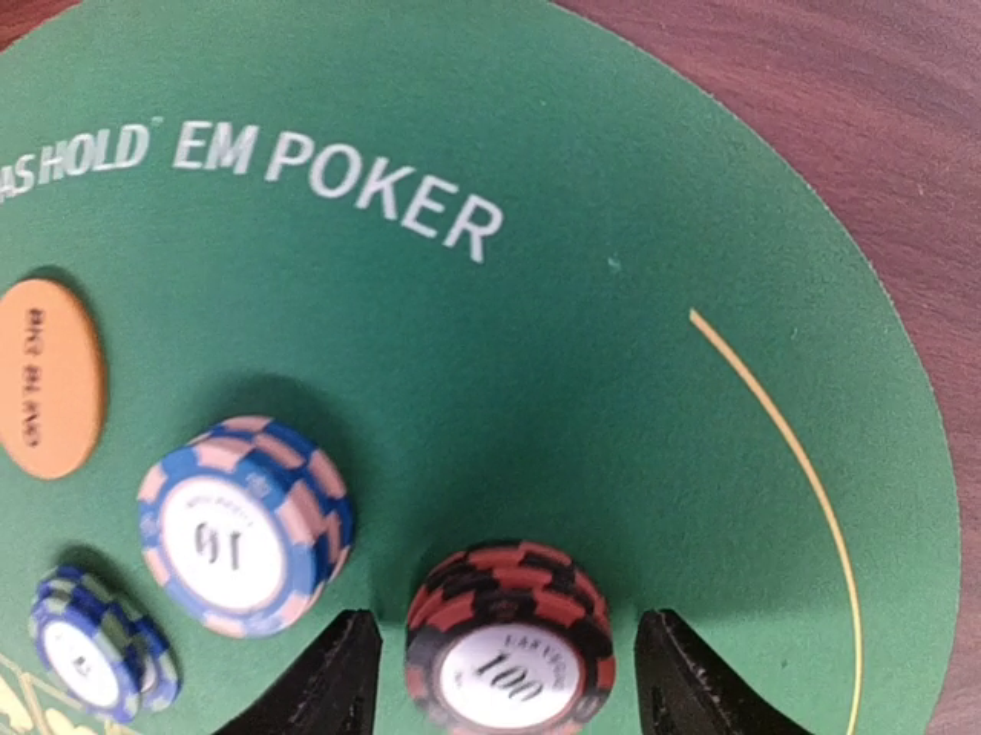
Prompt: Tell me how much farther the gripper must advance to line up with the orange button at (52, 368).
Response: 0.02 metres

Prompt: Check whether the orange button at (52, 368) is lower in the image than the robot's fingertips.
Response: no

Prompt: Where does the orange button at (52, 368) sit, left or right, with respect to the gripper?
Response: left

